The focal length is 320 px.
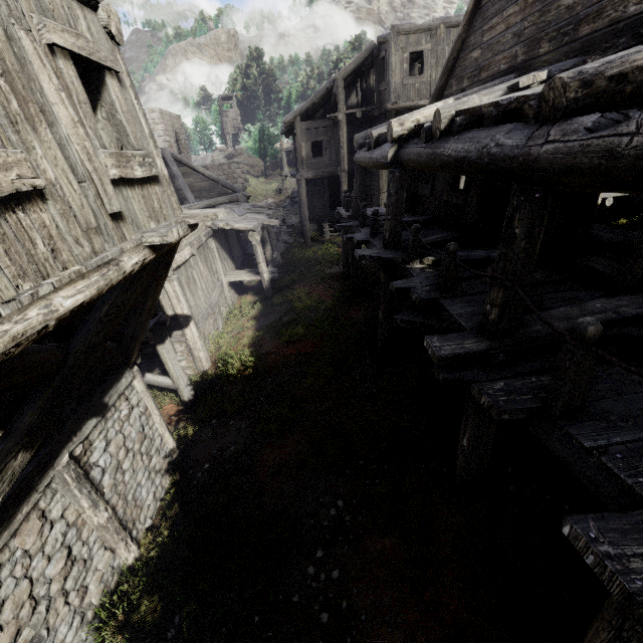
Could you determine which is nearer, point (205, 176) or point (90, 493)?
point (90, 493)

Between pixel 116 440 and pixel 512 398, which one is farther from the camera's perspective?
pixel 116 440

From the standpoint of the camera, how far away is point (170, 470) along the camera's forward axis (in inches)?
312

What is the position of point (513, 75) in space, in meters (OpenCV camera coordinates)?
(3.70, -4.72, 6.18)

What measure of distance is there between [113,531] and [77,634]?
1.28 metres

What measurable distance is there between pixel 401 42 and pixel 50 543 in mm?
20343

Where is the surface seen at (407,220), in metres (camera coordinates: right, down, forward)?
(2.60, -3.05, 9.73)

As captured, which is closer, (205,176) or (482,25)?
(482,25)

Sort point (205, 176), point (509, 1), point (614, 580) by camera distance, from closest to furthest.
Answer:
point (614, 580) < point (509, 1) < point (205, 176)

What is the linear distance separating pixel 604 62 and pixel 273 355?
400 inches

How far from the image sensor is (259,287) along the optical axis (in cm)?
1847

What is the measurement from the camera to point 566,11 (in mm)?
5215

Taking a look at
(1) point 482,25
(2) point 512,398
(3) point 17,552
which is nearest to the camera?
(2) point 512,398

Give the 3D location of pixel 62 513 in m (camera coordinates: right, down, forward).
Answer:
(-3.89, 2.89, 4.83)

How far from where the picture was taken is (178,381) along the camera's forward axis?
9820 mm

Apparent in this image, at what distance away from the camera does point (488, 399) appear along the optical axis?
3.30m

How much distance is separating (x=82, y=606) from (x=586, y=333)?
7.57 metres

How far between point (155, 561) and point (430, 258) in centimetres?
797

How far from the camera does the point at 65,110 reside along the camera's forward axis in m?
3.13

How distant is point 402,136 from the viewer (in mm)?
6680

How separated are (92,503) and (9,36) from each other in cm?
606

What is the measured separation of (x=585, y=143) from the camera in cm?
256

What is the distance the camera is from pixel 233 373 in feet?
35.1
